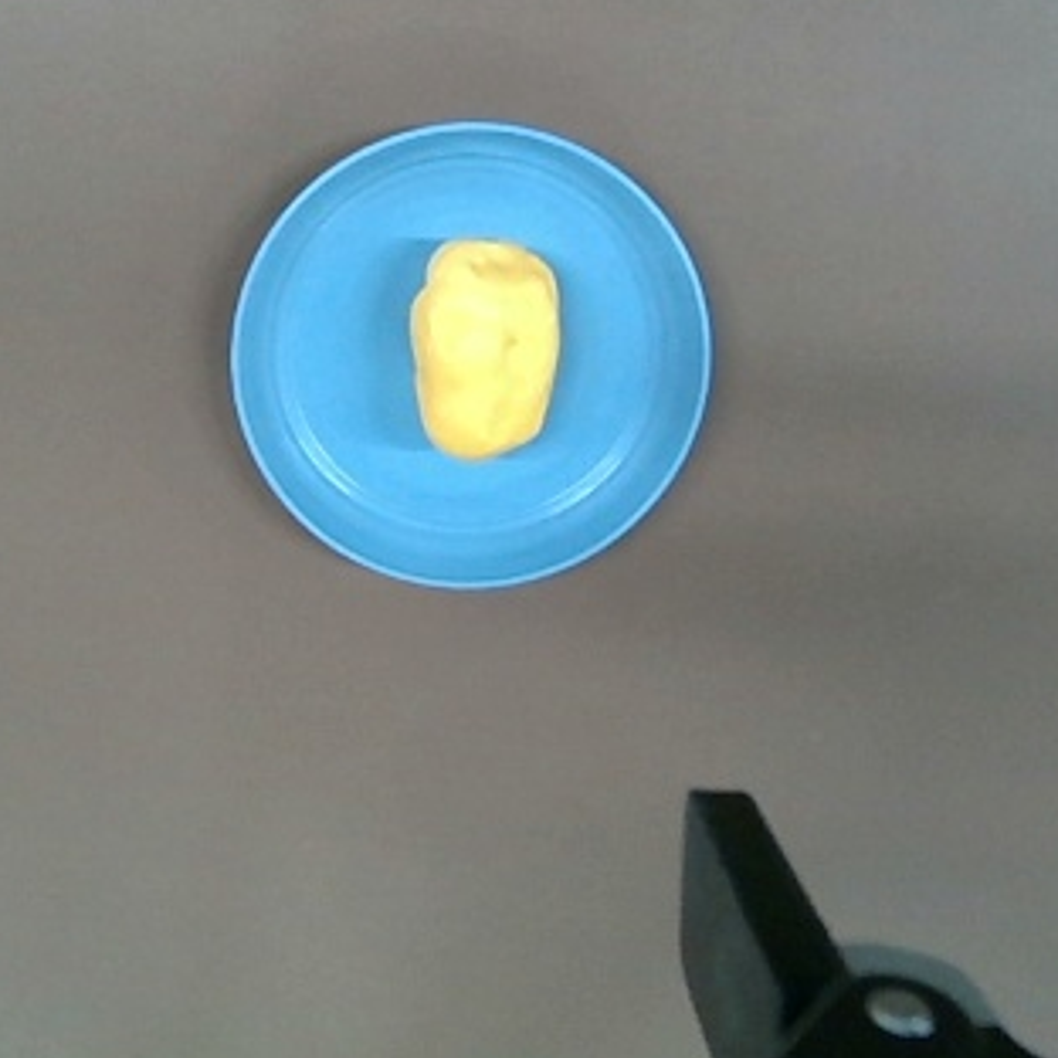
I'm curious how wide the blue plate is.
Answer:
about 8 in
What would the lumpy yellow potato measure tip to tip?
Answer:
about 3 in
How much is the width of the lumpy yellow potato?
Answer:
about 2 in
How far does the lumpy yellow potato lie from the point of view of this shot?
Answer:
about 20 in
